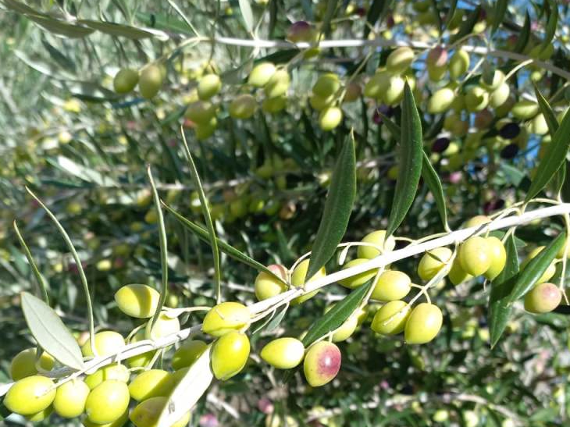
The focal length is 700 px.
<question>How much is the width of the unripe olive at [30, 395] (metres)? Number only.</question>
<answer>0.012</answer>
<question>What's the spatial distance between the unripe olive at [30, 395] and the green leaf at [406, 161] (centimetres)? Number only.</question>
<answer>15.6</answer>
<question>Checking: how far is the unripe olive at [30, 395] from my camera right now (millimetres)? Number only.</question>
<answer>230</answer>
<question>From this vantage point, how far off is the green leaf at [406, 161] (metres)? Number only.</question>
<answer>0.258</answer>
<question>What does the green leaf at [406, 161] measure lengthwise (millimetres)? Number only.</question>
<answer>55</answer>
